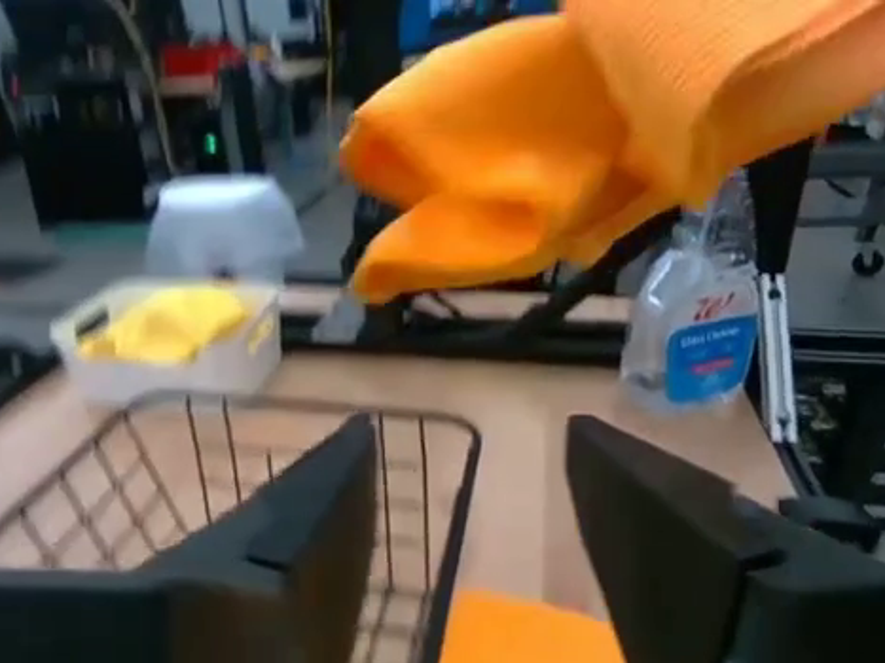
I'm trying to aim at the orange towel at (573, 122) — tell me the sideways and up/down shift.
right: 3.2 cm; up: 5.6 cm

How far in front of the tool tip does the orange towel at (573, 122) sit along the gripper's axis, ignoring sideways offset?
about 8.6 cm

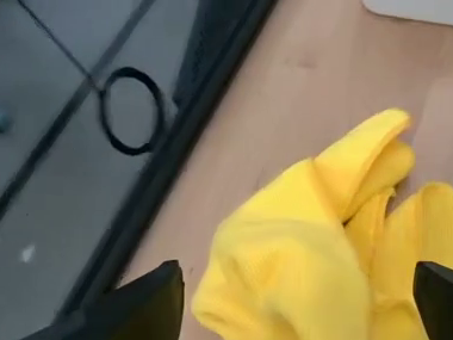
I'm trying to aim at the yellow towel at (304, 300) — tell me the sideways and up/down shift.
right: 0.4 cm; down: 2.5 cm

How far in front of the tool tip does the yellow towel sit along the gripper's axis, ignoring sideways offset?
about 3.3 cm

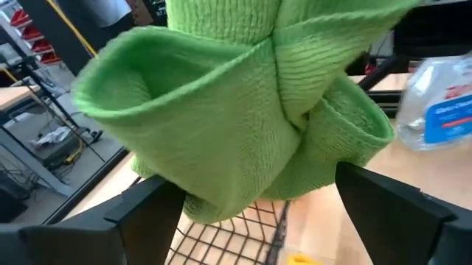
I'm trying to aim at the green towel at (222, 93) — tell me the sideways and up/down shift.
left: 1.4 cm; up: 4.3 cm

